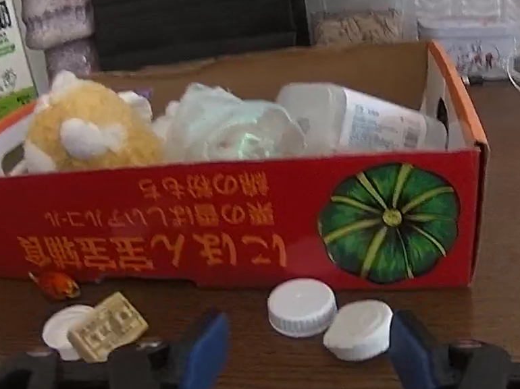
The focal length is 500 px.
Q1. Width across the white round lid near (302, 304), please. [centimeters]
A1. Close to 2.9 centimeters.

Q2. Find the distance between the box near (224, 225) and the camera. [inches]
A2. I'd say 8.6 inches.

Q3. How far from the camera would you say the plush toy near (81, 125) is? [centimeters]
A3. 21.2 centimeters.

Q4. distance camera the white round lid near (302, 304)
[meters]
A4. The camera is 0.211 meters from the white round lid near (302, 304).

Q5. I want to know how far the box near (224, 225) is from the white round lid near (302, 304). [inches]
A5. The distance is about 1.9 inches.

